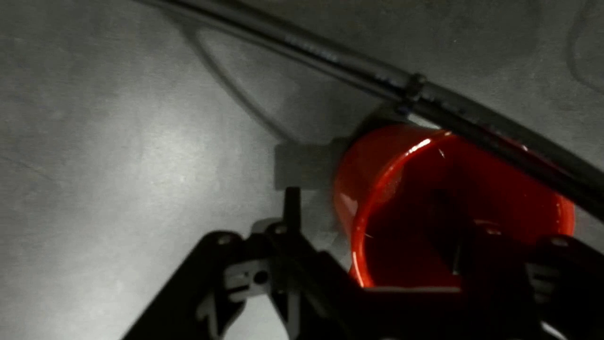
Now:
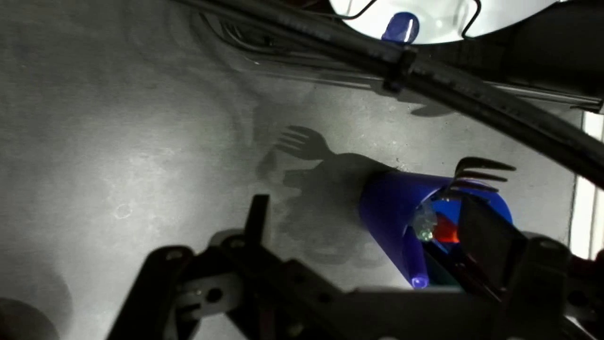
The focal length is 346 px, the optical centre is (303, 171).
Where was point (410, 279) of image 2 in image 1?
moved
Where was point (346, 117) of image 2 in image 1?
out of view
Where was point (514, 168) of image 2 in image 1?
out of view
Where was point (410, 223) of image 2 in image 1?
moved
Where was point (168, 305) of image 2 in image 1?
on the gripper
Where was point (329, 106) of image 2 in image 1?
out of view
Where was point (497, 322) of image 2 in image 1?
on the gripper
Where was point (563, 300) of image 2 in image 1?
on the gripper
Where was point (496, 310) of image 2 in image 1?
on the gripper
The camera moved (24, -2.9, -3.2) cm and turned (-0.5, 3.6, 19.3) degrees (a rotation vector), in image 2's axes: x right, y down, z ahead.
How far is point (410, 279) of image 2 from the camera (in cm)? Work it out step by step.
Same point in image 1: it moved, so can't triangulate
Estimated depth ≈ 18.6 cm
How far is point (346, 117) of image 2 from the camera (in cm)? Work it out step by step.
Same point in image 1: out of view, so can't triangulate
Estimated depth ≈ 29.3 cm
